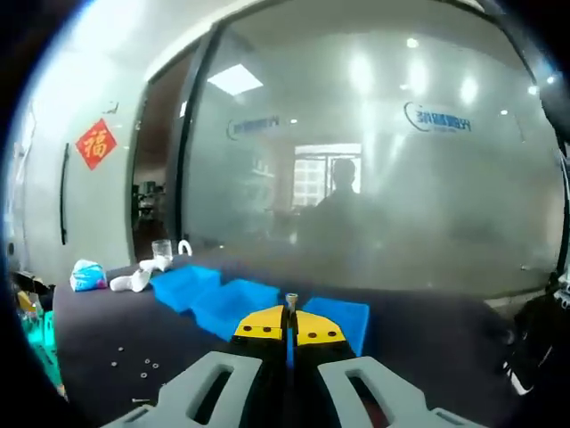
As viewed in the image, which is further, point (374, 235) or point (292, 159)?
point (292, 159)

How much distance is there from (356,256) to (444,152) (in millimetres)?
411

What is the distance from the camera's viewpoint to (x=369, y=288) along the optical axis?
0.502 m

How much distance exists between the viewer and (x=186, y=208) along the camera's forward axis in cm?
80.6

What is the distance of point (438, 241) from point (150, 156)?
183.4 cm

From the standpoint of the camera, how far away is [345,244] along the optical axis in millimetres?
532

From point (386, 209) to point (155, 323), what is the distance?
2.056 ft

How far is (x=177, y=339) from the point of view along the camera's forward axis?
9.55 inches

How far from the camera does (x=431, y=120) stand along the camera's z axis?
0.387 meters

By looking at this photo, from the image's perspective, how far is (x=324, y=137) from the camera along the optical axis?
0.522m

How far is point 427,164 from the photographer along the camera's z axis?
415 mm

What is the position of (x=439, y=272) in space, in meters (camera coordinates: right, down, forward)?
(0.427, 0.154, 0.422)

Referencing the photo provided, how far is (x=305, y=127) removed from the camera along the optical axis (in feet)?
1.781

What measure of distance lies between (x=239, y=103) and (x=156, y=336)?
2.621 feet

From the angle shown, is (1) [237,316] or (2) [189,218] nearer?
(1) [237,316]

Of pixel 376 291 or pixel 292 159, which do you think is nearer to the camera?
pixel 376 291

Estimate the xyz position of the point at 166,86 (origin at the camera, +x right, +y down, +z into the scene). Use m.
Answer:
(-1.114, -1.154, 1.035)
